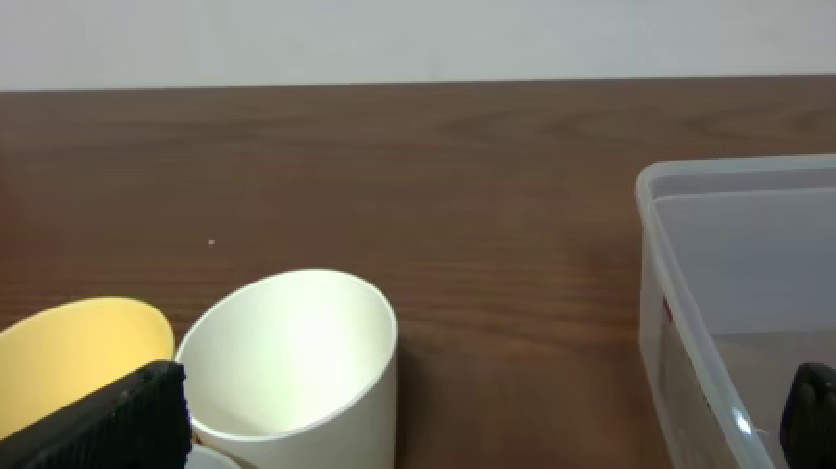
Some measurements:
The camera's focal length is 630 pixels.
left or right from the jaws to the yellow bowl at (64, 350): left
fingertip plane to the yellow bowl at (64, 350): 11cm
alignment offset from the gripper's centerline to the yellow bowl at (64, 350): left 16cm; down 9cm
